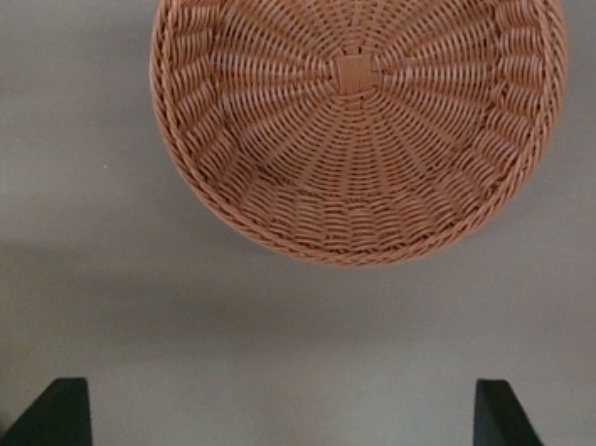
**What distance along the pointing axis separates the jaws from the basket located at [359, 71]? [centimetres]**
35.1 cm.

**Find the gripper-frame vertical offset from the pointing axis to the basket. [centimetres]**
7.8 cm up.

**Which way must you shift to be aligned with the basket: left or right?**
Right.

